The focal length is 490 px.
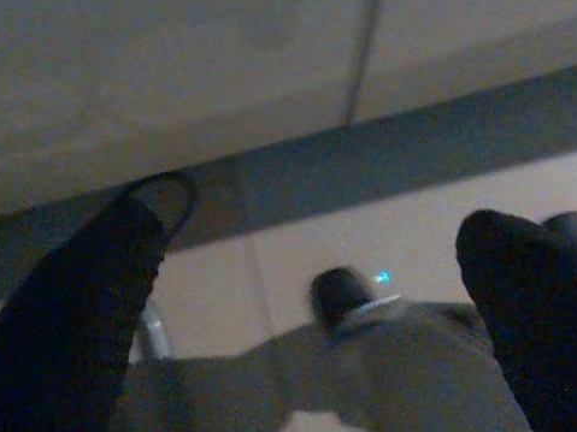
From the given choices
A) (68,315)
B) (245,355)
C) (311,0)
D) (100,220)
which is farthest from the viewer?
(245,355)

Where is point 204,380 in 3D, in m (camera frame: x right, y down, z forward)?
(-0.106, 0.206, 0.615)

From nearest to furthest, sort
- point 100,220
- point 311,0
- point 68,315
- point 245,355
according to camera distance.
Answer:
point 68,315 < point 100,220 < point 311,0 < point 245,355

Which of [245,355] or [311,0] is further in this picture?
[245,355]

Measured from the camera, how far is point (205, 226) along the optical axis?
0.629 metres

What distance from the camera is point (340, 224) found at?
62.2cm

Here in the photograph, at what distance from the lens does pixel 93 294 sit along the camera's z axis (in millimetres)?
74

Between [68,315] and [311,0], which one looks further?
[311,0]

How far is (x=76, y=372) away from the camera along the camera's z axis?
0.067 m

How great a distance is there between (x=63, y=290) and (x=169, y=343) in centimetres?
57.4

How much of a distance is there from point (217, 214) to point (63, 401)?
569 mm

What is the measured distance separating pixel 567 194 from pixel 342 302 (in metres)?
0.311

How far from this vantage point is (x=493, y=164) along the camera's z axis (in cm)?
61.8

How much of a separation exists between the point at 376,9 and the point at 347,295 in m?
0.353

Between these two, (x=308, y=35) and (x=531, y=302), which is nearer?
(x=531, y=302)

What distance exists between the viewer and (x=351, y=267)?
61.8cm

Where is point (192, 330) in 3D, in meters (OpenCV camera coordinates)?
(-0.124, 0.147, 0.626)

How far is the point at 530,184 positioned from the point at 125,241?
62.5 centimetres

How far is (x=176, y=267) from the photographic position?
0.630 metres

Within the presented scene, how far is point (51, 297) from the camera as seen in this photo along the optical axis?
70 mm

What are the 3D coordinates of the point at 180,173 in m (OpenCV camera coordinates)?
(-0.142, -0.053, 0.629)

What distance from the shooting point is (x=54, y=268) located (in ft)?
0.247

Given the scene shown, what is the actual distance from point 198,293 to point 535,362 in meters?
0.576
